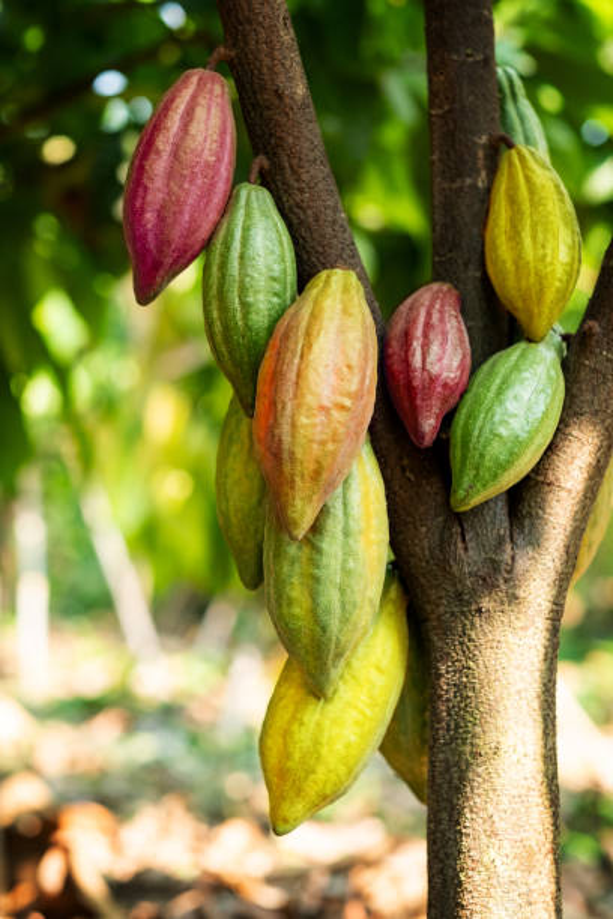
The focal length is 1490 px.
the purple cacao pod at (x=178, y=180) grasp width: 0.07 metres
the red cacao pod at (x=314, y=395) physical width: 0.08 metres
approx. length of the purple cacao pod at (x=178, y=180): 0.17 metres
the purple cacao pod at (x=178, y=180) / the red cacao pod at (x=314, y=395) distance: 0.19 metres
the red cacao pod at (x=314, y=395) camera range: 1.00 metres
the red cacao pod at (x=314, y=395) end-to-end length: 0.18 metres
